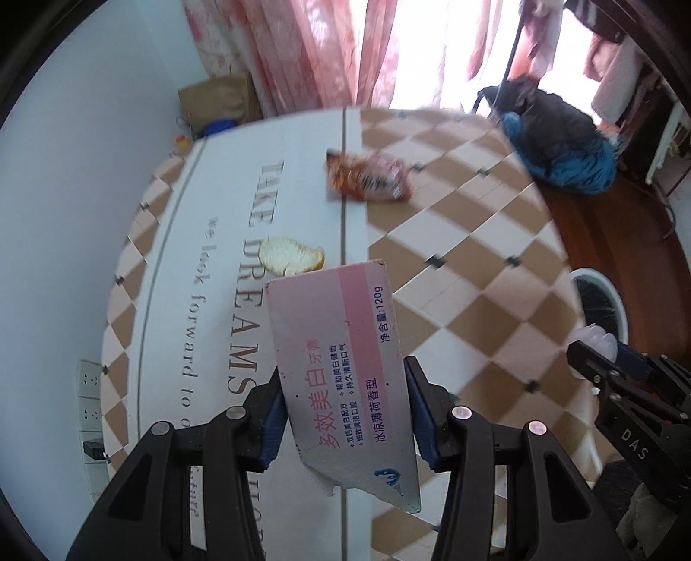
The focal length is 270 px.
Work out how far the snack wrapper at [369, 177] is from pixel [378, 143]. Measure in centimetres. 8.0
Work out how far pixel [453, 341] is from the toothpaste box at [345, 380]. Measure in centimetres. 15.1
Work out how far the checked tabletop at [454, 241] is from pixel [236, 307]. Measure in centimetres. 22.3
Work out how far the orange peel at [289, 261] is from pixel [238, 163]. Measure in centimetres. 19.0
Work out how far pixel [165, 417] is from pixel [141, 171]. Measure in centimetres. 76.7
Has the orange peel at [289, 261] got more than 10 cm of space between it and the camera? yes
